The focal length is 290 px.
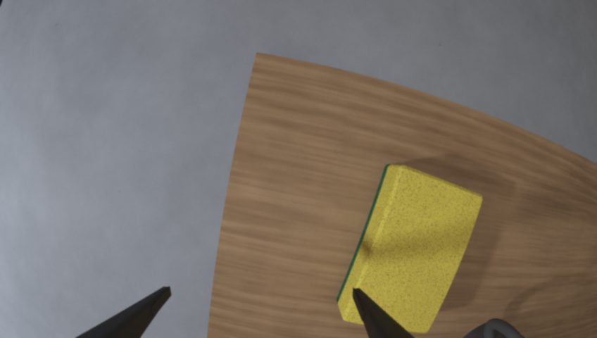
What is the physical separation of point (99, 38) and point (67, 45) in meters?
0.041

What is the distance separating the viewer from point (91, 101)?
0.195 metres

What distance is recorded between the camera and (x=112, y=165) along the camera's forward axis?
7.80 inches

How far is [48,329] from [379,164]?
381 mm

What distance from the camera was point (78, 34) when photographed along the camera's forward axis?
19.1 cm

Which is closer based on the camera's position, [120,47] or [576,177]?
[120,47]

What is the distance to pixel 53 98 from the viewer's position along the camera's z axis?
7.58 inches

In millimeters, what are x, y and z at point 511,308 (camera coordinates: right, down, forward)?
(220, 144, 219)

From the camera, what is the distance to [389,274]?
17.9cm

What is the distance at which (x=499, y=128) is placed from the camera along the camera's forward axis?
20.9 centimetres

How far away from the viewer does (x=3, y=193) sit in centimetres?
19.3

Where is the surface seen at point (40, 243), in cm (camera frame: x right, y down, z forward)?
(-25.1, 7.3, 19.7)

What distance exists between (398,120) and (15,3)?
1.421 feet

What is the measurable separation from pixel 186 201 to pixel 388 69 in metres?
0.180

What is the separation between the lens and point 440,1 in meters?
0.203

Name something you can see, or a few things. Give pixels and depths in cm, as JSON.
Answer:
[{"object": "sponge", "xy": [410, 246], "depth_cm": 17.9}]
